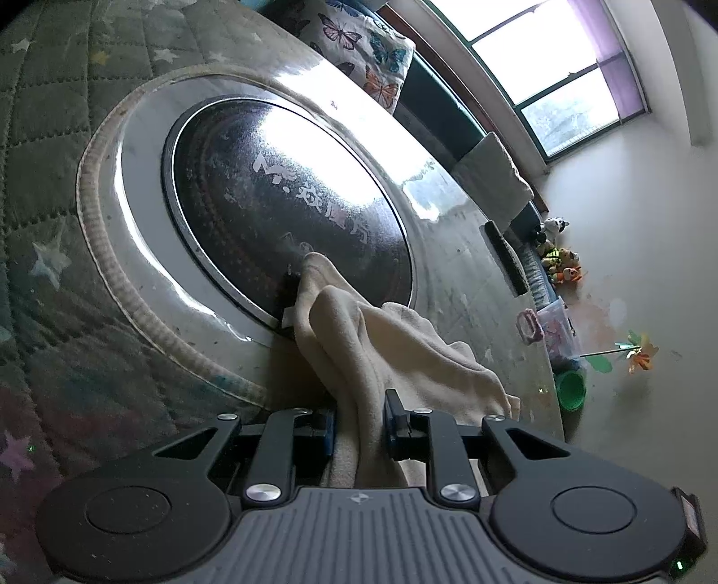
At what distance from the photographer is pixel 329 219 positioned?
0.816ft

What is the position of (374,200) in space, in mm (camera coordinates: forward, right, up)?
(316, 13, 113)

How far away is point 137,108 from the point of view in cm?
14.6

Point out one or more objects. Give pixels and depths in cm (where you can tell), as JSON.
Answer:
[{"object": "black remote-like bar", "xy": [505, 256], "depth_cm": 62.6}, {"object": "quilted star rug", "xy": [45, 225]}, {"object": "round grey table", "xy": [471, 279], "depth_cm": 42.6}, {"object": "butterfly-print pillow", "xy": [364, 50], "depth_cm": 111.9}, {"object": "cream cloth garment", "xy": [382, 342], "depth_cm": 19.3}, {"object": "green cup", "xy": [572, 389], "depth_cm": 169.7}]

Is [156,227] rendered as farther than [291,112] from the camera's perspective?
No

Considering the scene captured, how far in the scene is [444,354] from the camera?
0.226 m

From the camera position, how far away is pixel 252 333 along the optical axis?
161 mm

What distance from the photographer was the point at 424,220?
0.382 metres

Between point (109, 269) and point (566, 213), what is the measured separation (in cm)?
295.2

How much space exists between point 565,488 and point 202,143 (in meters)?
0.245

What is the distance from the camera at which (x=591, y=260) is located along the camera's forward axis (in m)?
1.996

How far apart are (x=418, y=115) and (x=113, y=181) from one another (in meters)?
1.889

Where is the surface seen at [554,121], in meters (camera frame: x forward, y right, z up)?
(2.259, 1.730, 1.739)

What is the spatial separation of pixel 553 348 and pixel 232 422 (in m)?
2.034

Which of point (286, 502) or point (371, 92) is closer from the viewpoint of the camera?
point (286, 502)

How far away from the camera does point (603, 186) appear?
6.815ft

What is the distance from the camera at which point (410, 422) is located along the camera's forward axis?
4.57 inches

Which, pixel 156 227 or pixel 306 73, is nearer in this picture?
pixel 156 227
